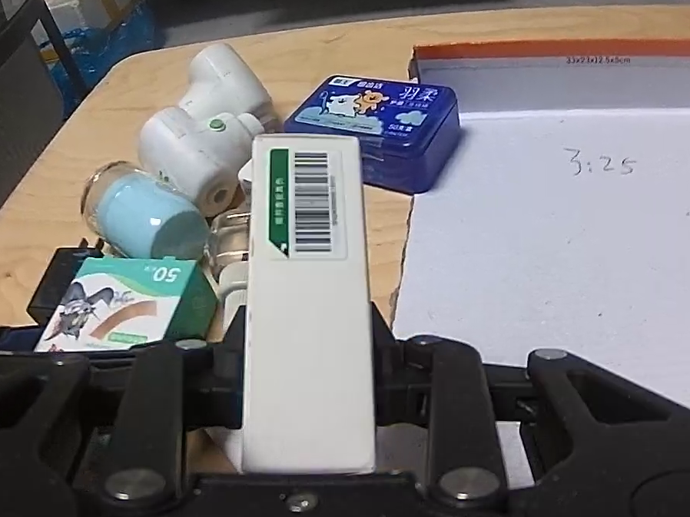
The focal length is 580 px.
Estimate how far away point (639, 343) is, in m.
0.200
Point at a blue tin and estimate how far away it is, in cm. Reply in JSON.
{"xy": [406, 125], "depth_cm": 29.3}
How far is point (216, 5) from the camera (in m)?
1.596
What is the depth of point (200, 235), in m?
0.294
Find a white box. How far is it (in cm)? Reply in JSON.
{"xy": [308, 299], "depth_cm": 10.0}
